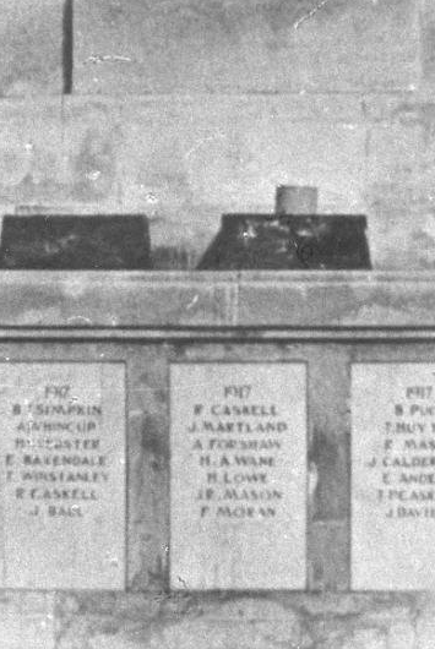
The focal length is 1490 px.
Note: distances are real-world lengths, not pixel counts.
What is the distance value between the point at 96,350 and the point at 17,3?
9.75ft

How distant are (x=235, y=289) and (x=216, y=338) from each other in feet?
0.93

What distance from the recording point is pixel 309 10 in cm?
940

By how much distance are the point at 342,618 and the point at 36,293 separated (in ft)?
7.77

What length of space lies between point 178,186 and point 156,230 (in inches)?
16.4

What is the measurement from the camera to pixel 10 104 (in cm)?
930

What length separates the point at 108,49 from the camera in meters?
9.46

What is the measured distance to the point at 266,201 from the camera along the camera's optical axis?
9090mm

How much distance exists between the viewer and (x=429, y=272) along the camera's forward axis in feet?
26.2

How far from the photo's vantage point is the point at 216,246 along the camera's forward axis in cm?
839

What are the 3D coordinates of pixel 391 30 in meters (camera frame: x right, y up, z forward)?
(1.11, 1.88, 9.42)

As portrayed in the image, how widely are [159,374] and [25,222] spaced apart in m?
1.33

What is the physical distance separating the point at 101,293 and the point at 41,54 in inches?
98.0

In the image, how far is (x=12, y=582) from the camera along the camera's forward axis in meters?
8.00

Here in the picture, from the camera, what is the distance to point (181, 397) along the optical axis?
7.97m

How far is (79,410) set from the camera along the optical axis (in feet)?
26.2

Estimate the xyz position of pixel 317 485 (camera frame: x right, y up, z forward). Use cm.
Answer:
(53, -86, 797)

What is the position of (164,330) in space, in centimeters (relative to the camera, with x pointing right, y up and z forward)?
(-28, -3, 792)
